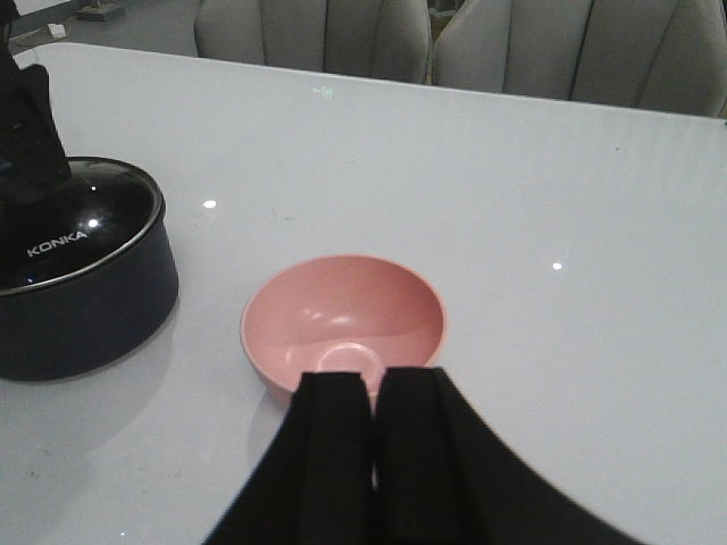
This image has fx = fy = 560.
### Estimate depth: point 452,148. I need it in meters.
0.685

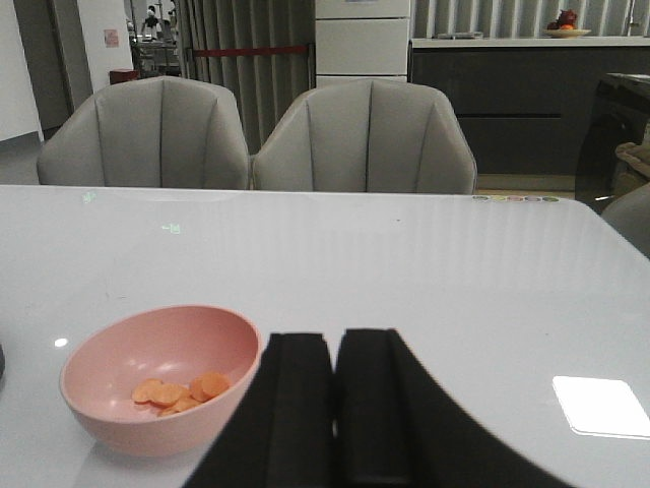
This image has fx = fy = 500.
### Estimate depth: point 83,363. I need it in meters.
0.358

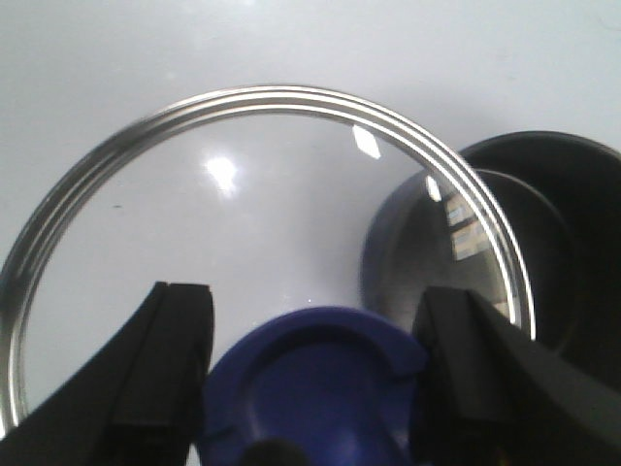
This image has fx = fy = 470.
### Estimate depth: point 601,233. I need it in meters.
0.293

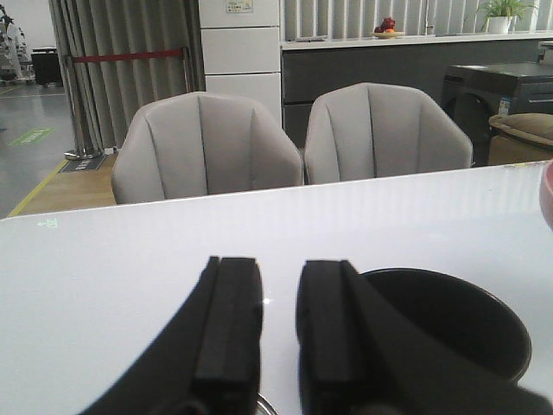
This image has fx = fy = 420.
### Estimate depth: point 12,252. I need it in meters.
0.714

